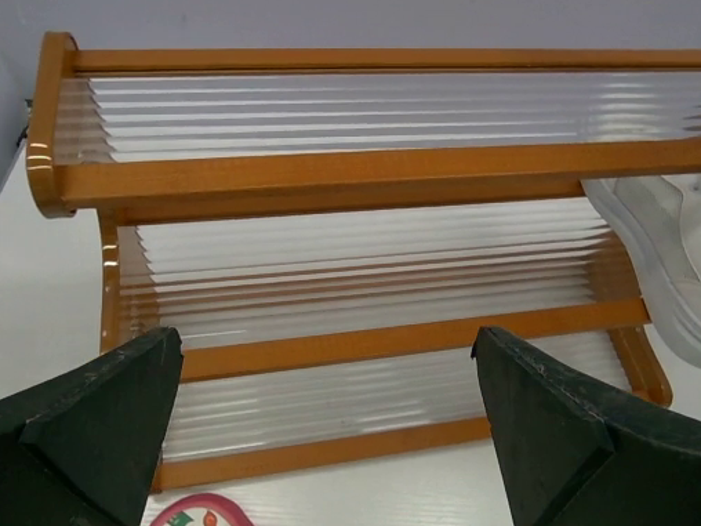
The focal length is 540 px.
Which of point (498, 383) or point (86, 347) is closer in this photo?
point (498, 383)

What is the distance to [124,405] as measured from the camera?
11.2 centimetres

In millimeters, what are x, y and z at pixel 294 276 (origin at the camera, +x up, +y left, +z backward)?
(-14, 57, -555)

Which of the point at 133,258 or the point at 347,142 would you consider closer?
the point at 347,142

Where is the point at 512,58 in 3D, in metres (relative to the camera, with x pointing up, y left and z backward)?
(0.124, -0.099, -0.331)

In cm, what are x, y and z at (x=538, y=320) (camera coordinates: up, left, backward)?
(-4.3, -13.9, -39.7)

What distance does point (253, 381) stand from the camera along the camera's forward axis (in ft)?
1.646

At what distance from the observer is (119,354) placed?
118mm

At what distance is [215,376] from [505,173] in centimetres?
22.3

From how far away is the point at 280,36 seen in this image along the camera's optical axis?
583mm

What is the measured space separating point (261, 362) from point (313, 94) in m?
0.178

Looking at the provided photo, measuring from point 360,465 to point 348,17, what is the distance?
1.446 ft

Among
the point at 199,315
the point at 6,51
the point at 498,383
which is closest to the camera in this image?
the point at 498,383

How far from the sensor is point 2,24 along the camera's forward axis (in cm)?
58.0

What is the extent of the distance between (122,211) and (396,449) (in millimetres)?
299

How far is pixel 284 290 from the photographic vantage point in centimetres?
54.8

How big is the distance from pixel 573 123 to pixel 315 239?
0.312 m

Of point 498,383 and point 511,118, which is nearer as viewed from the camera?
point 498,383

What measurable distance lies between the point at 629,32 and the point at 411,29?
222 millimetres

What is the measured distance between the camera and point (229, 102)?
304 millimetres

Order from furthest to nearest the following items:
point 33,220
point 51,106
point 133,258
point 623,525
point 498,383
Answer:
1. point 33,220
2. point 133,258
3. point 51,106
4. point 498,383
5. point 623,525

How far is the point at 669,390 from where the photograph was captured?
0.516 metres

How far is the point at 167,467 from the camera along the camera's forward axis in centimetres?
43.4
